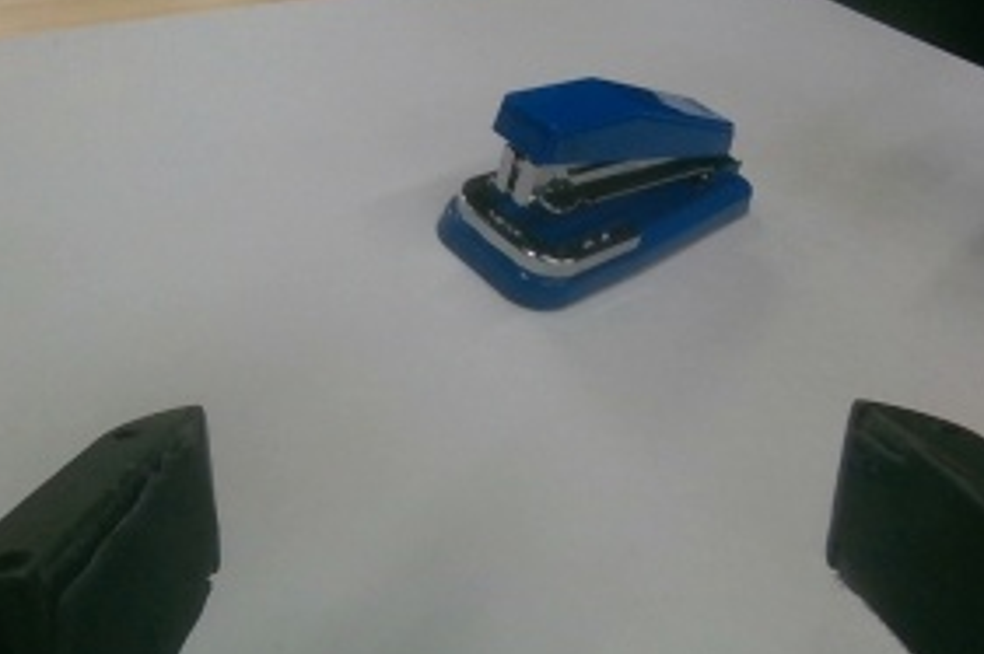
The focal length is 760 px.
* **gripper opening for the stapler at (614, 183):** 6.7cm
